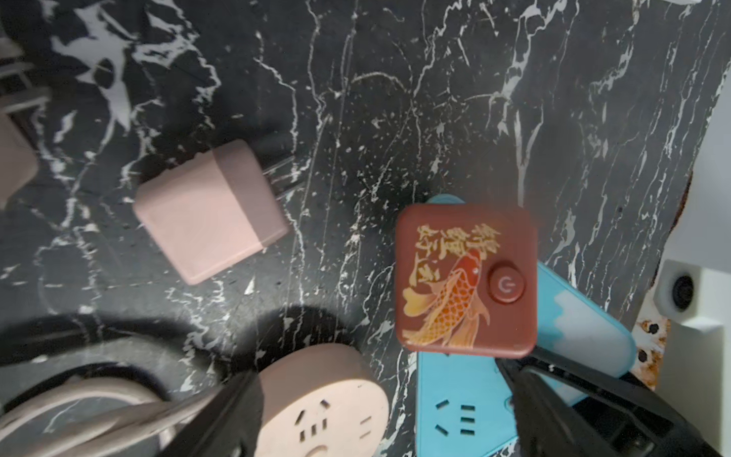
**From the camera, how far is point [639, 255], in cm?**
It's roughly 40.5cm from the lens.

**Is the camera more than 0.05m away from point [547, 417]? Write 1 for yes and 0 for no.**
1

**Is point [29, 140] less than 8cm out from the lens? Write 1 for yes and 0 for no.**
0

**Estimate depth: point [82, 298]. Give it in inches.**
Point [82, 298] sits about 5.9in away.

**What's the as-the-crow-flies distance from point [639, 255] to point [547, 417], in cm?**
44.6cm or so.

